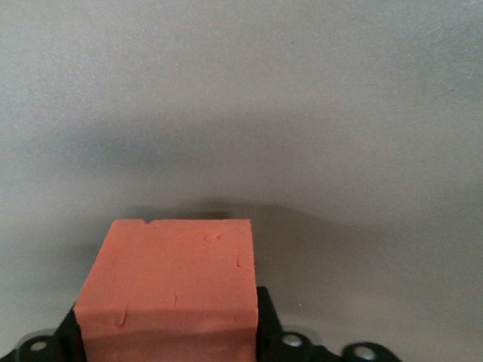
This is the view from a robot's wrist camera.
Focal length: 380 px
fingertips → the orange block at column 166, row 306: 3.4 cm
